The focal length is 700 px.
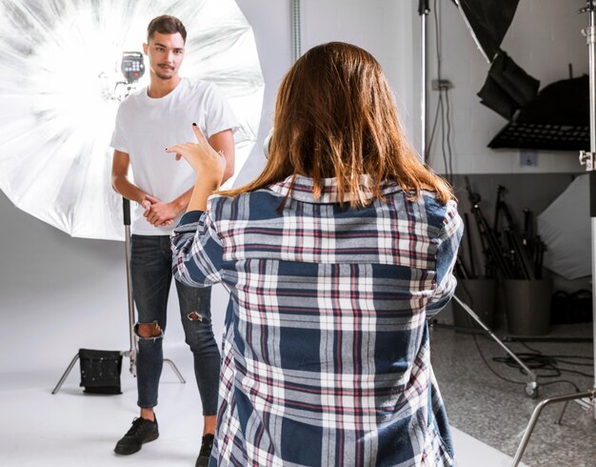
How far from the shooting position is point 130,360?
2.88 m

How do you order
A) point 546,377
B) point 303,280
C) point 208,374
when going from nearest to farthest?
point 303,280
point 208,374
point 546,377

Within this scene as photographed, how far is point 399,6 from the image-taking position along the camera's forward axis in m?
3.50

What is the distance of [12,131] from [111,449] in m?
1.24

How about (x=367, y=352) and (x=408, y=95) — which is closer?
(x=367, y=352)

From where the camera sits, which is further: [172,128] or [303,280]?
[172,128]

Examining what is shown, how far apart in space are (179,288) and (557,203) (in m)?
2.93

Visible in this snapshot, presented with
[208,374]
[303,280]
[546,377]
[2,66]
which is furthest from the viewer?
[546,377]

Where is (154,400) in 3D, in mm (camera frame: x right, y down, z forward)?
(-470, 548, 2301)

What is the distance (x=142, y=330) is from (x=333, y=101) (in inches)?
58.0

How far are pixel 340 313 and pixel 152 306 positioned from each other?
4.68 ft

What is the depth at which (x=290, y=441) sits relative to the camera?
93cm

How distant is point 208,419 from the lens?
2129 mm

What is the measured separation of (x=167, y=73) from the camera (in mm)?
2531

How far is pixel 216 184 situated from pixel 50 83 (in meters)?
1.82

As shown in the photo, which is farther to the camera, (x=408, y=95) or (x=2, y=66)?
(x=408, y=95)

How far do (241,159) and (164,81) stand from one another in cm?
60

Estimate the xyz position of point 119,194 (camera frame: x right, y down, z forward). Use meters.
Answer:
(-0.71, -0.15, 2.79)

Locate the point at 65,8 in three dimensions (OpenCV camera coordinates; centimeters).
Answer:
(-89, -86, 267)

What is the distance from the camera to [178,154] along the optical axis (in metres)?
1.43

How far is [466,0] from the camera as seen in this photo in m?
2.44

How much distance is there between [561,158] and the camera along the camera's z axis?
4504mm

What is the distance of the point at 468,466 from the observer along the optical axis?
6.89 ft
